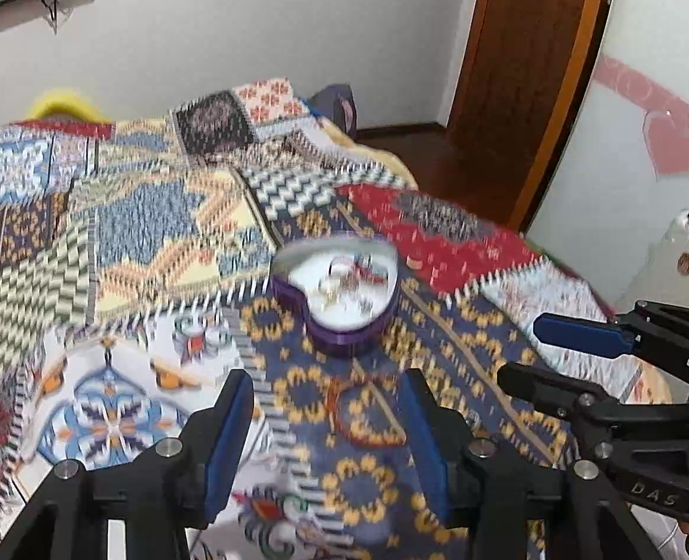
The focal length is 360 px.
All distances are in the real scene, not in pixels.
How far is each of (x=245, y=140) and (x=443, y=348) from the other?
0.57m

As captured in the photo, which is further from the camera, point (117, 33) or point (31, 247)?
point (117, 33)

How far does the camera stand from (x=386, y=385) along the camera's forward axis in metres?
0.23

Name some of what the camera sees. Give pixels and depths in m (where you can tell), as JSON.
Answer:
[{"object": "red cord bracelet", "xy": [368, 413]}, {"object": "heart-shaped purple tin", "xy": [335, 292], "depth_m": 0.259}]

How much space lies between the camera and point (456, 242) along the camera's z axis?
33.7cm

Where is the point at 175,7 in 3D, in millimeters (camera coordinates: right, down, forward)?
(-586, -980, 917)

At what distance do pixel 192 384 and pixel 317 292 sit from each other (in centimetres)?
10.9

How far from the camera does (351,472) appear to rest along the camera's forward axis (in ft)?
0.60

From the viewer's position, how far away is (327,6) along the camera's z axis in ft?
4.04

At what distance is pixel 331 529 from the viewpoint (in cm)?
15.6

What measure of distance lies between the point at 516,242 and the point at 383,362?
222 millimetres

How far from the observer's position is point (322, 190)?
387mm

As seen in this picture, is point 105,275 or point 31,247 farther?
point 31,247

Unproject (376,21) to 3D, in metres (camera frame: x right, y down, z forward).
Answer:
(0.169, -1.234, 1.410)

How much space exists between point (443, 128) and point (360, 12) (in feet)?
3.27

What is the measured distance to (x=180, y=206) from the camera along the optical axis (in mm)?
333

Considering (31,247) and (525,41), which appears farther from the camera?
(525,41)

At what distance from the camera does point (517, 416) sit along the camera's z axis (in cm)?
20.9
